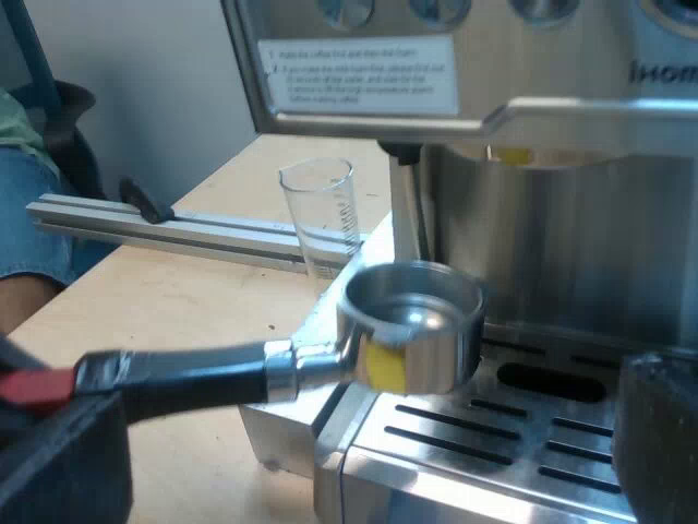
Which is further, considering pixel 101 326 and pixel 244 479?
pixel 101 326

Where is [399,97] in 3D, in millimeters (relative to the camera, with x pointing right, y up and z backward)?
(14, 59, -223)

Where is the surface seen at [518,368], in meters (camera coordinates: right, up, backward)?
(0.087, -0.052, -0.365)

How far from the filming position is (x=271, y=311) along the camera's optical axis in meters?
0.539

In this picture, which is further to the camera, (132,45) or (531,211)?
(132,45)

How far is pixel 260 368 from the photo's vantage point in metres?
0.269

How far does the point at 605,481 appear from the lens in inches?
11.79

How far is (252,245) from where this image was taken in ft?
1.925

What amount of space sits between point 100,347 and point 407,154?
32.0 cm

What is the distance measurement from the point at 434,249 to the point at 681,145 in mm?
202

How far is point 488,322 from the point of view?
0.399 meters

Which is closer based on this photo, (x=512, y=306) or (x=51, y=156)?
(x=512, y=306)

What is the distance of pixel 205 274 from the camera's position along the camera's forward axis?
1.967 ft

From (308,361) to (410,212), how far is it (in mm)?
133

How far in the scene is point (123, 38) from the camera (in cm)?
140.1

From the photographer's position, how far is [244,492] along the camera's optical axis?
39.6 cm

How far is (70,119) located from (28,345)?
2.930 feet

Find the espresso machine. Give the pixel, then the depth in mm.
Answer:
[567,195], 334 mm
